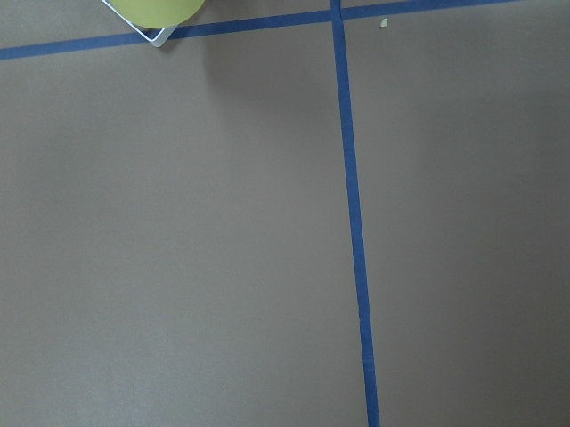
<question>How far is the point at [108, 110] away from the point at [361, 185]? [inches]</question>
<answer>The distance is about 9.1 inches.</answer>
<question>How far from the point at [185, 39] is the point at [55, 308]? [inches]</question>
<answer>They're about 10.5 inches apart.</answer>
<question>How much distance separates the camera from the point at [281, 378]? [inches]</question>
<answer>The depth is 14.5 inches.</answer>
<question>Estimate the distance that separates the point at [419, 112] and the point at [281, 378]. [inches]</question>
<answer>Around 10.3 inches.</answer>
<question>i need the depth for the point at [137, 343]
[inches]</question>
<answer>14.7 inches or so.</answer>
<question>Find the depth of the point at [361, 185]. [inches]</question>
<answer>Looks like 14.2 inches.</answer>
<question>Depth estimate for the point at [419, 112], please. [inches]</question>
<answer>I'd say 14.0 inches.</answer>
